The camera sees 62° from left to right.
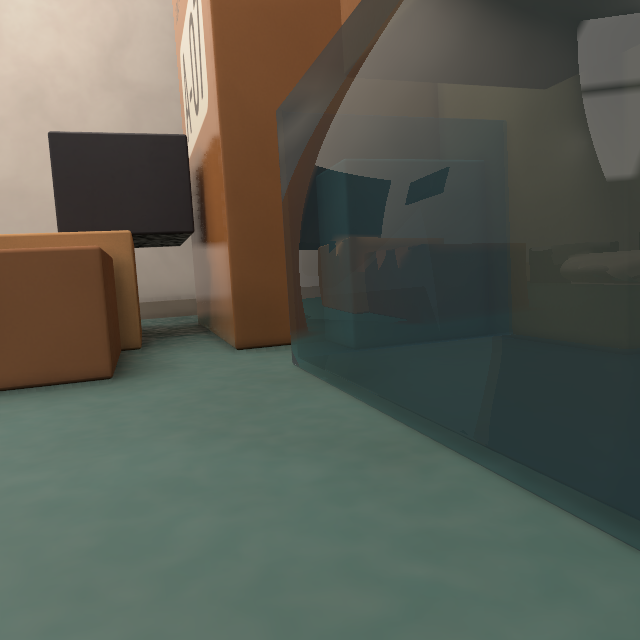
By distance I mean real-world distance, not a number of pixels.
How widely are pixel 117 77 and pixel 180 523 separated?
3.169 meters

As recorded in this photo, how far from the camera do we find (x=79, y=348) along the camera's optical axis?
1167mm

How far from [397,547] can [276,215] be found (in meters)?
1.256

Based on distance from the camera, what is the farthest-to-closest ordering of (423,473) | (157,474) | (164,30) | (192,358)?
(164,30) > (192,358) > (157,474) > (423,473)

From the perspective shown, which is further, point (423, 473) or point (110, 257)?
point (110, 257)

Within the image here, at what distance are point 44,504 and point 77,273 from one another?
2.423 feet

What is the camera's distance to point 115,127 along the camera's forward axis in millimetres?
3039

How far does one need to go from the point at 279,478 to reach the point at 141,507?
137 mm

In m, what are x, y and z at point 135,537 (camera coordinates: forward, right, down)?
(0.444, -0.154, 0.182)

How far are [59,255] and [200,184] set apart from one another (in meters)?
0.957

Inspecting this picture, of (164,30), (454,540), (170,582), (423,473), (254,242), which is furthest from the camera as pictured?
(164,30)

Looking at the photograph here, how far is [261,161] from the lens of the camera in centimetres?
152.6

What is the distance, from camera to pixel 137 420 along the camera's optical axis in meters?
0.824

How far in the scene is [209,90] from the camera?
1599mm

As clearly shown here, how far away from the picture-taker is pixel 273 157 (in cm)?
153.6

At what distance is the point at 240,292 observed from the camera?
1532 millimetres

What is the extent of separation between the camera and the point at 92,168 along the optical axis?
1.797 meters

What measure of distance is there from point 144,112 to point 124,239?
175.3 cm

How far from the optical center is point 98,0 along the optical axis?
296.9 cm

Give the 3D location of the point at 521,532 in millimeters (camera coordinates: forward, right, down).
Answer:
(414, 157, 166)

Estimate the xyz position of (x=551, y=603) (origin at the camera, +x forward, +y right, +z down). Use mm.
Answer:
(327, 142, 174)

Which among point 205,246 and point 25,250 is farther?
point 205,246

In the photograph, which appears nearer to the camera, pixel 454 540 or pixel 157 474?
pixel 454 540
